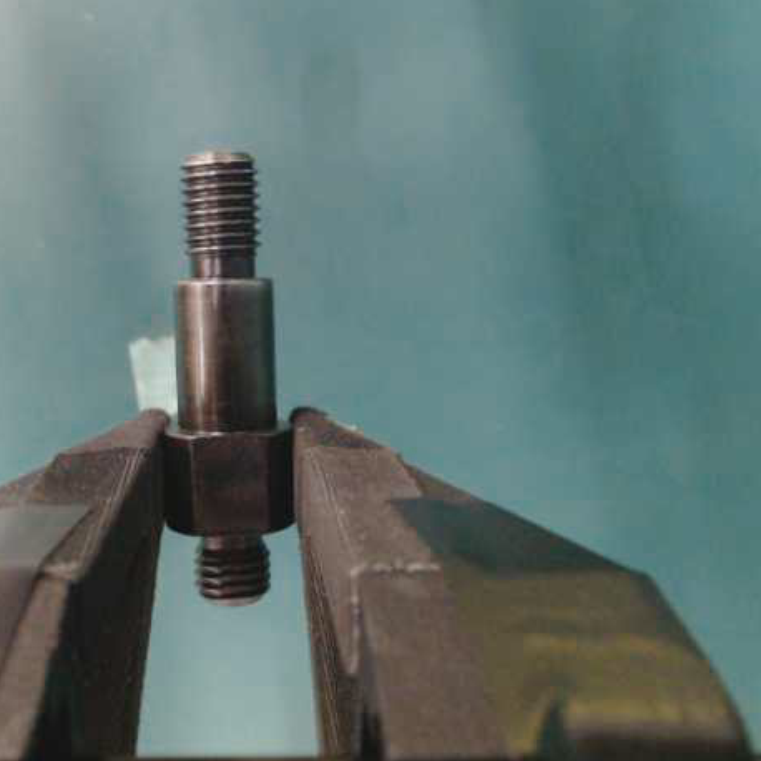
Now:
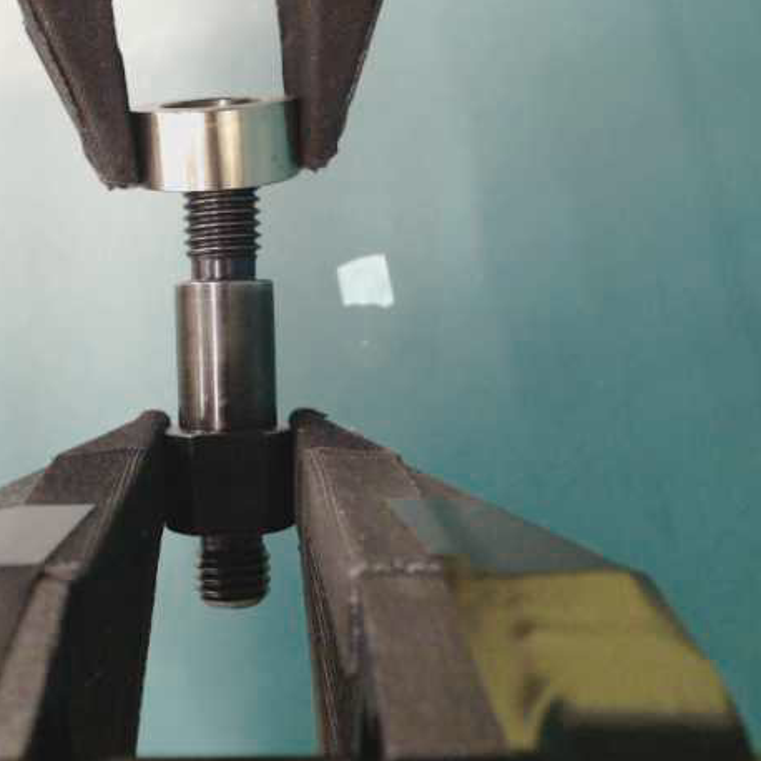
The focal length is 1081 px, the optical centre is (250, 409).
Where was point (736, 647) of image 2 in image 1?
[478, 341]
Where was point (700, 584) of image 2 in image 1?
[447, 279]
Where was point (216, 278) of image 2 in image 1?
moved
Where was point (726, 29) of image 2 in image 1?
out of view
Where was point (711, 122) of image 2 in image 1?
out of view
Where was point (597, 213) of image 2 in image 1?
out of view
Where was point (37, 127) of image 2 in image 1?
out of view
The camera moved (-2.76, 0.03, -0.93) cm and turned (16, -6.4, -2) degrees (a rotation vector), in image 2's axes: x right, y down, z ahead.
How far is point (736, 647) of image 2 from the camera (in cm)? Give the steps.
Same point in image 1: (478, 341)
Lens distortion: small
Corrected for the turn = (478, 341) rotated by (-16, 6.4, 2) degrees = (612, 660)
Shift in x = 612 - 736 = -124 px
Pixels from centre = 612 - 250 = 362 px
Depth = (focal length · move right - pixels from centre · move ahead) / shift = (1081 · (-2.76) - 362 · (-0.93)) / (-124) = (-2983.56 - (-336.66)) / (-124) = -2646.9 / (-124) = 21.3 cm
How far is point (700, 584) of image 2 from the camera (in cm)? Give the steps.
Same point in image 1: (447, 279)
Lens distortion: small
Corrected for the turn = (447, 279) rotated by (-16, 6.4, 2) degrees = (577, 593)
Shift in x = 577 - 700 = -123 px
Pixels from centre = 577 - 250 = 327 px
Depth = (focal length · move right - pixels from centre · move ahead) / shift = (1081 · (-2.76) - 327 · (-0.93)) / (-123) = (-2983.56 - (-304.11)) / (-123) = -2679.45 / (-123) = 21.8 cm
